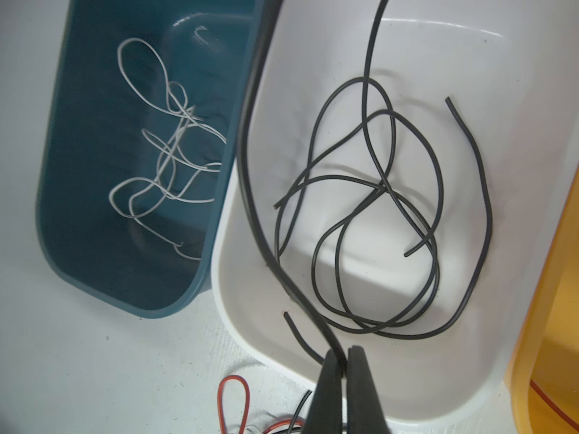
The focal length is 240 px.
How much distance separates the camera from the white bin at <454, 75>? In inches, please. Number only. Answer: 6.0
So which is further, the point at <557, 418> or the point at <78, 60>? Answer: point at <78, 60>
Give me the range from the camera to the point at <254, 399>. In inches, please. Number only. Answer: 8.4
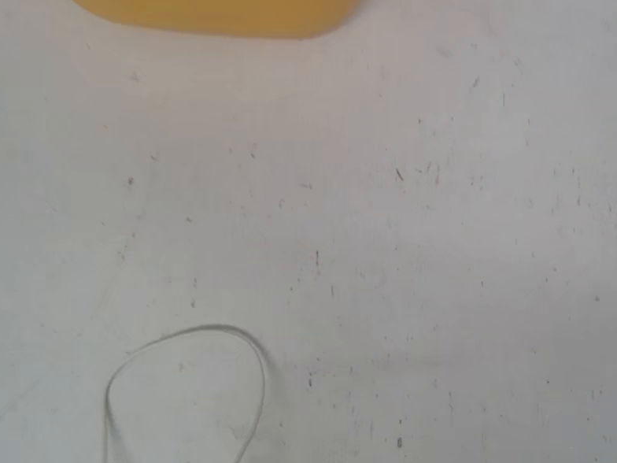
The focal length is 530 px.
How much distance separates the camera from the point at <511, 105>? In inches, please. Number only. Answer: 10.2
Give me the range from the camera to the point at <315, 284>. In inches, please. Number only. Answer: 9.1
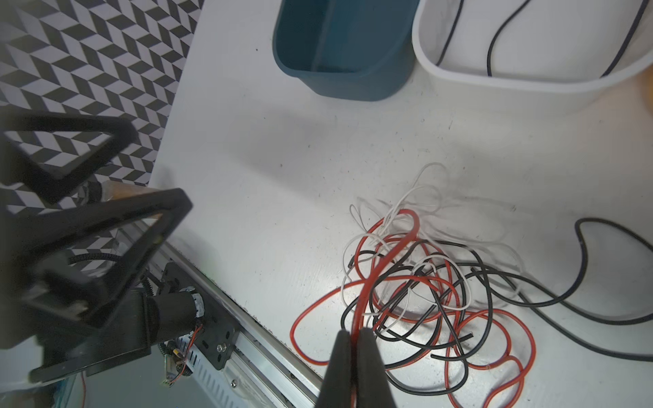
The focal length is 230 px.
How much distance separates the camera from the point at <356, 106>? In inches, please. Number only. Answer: 11.1
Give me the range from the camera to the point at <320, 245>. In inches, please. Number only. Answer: 11.4
